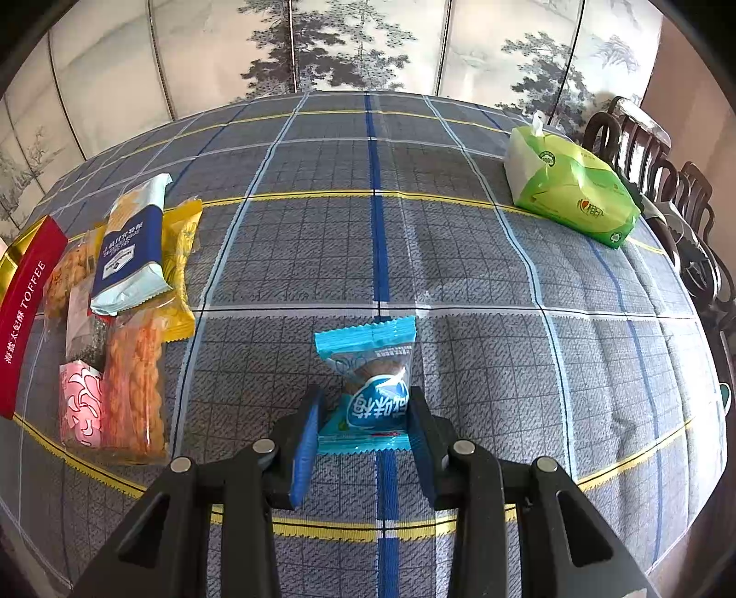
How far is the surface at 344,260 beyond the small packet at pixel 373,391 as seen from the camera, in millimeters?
68 mm
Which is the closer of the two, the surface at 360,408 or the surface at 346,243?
the surface at 360,408
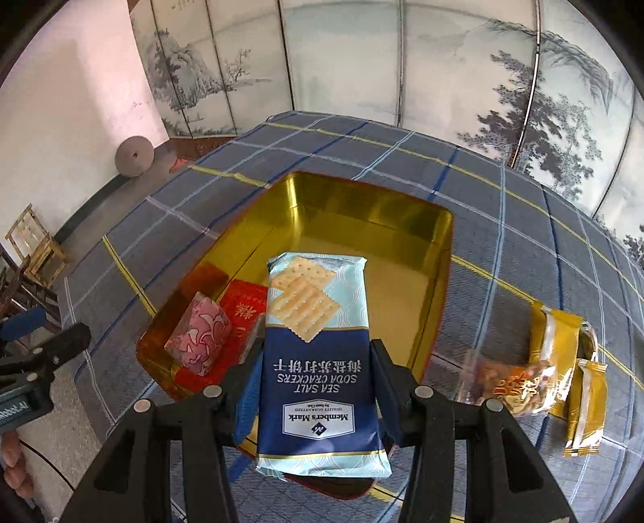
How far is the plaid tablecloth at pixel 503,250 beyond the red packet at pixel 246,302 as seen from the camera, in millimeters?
35 mm
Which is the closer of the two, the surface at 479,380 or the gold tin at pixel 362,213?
the surface at 479,380
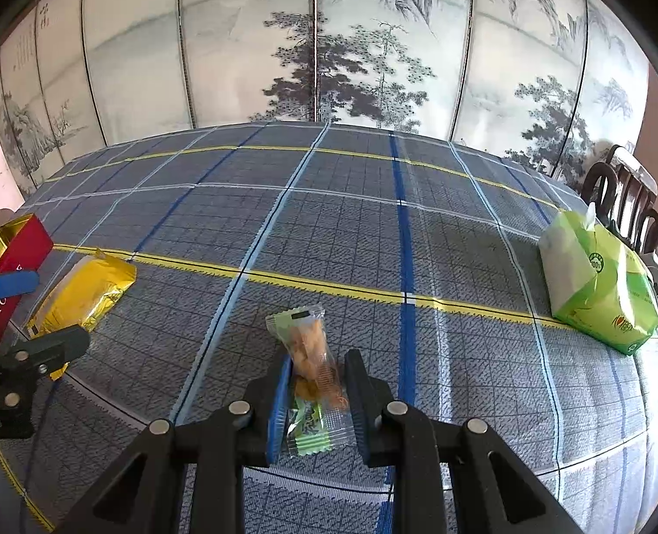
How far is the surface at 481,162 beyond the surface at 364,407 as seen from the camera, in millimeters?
273 mm
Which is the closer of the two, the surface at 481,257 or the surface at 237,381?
the surface at 237,381
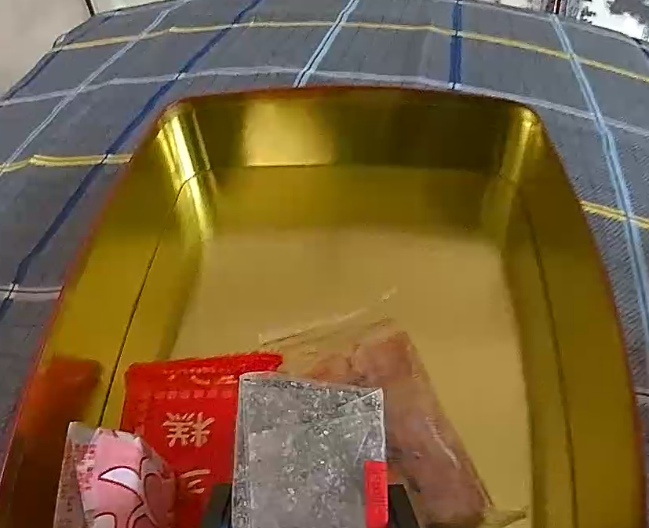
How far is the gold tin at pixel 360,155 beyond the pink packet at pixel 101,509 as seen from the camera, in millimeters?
142 mm
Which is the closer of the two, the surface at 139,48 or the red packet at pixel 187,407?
the red packet at pixel 187,407
